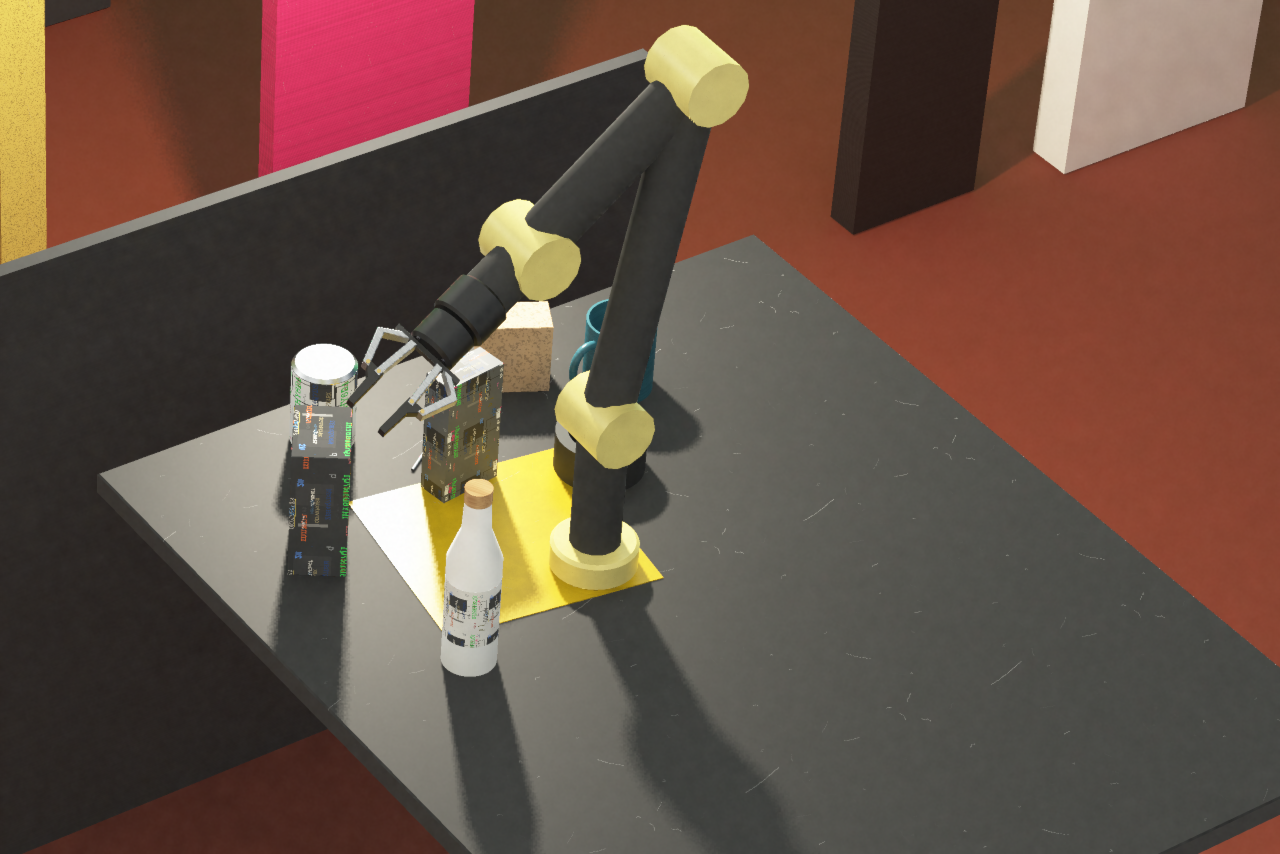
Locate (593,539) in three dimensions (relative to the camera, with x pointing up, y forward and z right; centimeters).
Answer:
(-12.2, 512.8, -5.0)

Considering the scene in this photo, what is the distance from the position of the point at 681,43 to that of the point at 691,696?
0.70m

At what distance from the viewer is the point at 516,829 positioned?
4.83m

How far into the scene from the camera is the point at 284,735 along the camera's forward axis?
606.3 cm

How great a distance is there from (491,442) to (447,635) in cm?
32.9

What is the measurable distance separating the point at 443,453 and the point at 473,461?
0.05 meters

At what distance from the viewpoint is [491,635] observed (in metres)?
5.00

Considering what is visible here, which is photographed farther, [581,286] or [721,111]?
[581,286]

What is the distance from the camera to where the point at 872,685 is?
5056 millimetres

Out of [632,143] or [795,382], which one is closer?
[632,143]

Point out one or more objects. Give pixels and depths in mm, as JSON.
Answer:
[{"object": "bottle", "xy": [472, 588], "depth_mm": 4949}]

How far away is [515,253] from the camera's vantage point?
16.058 feet

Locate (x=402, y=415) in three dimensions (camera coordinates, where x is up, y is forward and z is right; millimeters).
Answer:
(12, 4855, -243)

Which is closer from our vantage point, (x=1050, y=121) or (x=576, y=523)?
(x=576, y=523)

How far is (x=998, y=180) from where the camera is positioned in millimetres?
7226

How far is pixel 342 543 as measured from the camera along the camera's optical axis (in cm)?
511.2

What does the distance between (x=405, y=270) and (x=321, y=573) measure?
0.69 metres

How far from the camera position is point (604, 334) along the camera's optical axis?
5.00 m
